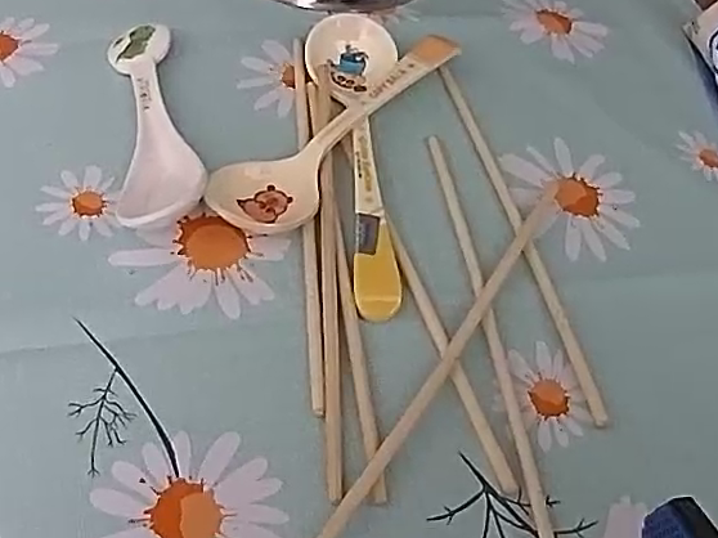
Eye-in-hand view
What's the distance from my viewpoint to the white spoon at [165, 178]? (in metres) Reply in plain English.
That's 0.304 meters.
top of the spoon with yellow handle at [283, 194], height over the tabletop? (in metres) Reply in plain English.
Its top is 0.018 meters up.
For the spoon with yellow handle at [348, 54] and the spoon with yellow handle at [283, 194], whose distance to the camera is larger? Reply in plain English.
the spoon with yellow handle at [348, 54]
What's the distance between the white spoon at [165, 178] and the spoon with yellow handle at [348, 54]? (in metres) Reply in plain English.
It comes to 0.112 meters.
